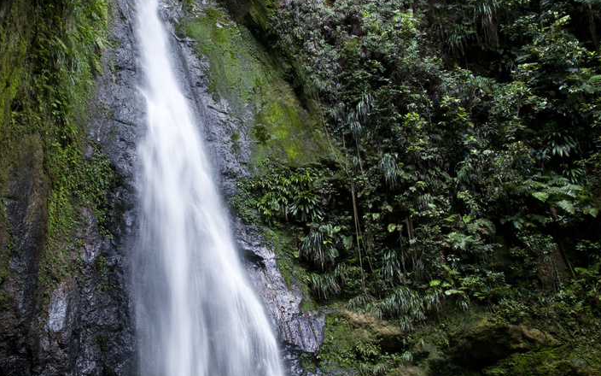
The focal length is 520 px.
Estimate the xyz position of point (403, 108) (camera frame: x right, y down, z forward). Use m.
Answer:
(2.20, -1.67, 11.71)

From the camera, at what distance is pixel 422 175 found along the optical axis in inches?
416

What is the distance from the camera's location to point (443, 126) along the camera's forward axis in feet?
36.7

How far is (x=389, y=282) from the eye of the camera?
31.2ft

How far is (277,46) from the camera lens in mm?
12637

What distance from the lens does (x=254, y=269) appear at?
921cm

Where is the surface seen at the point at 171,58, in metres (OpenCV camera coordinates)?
(-2.88, -2.80, 11.75)

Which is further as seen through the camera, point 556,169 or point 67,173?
point 556,169

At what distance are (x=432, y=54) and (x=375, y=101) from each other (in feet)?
6.73

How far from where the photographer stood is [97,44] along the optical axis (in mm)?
9815

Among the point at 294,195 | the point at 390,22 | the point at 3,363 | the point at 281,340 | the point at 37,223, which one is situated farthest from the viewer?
the point at 390,22

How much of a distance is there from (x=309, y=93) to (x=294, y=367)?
627cm

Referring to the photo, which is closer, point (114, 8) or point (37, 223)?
point (37, 223)

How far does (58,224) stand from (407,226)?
6211 mm

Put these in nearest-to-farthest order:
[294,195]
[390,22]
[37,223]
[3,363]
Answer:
1. [3,363]
2. [37,223]
3. [294,195]
4. [390,22]

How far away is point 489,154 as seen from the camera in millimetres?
10566

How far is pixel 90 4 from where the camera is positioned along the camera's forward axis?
9.59m

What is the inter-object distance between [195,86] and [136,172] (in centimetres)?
309

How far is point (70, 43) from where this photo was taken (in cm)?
876

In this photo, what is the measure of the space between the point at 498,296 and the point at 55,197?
24.4 ft

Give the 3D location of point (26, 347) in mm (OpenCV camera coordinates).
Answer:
(-3409, 1973, 6061)

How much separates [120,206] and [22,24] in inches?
119

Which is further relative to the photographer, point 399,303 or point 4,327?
point 399,303
